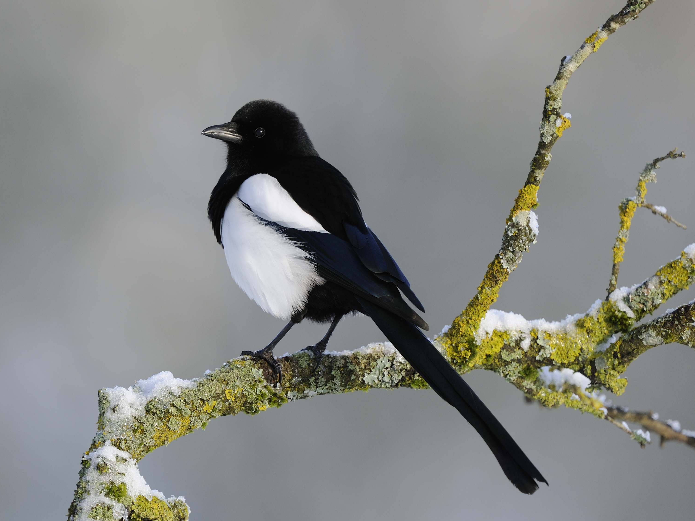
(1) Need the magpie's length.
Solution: 410 millimeters.
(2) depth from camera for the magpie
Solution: 679 millimeters.
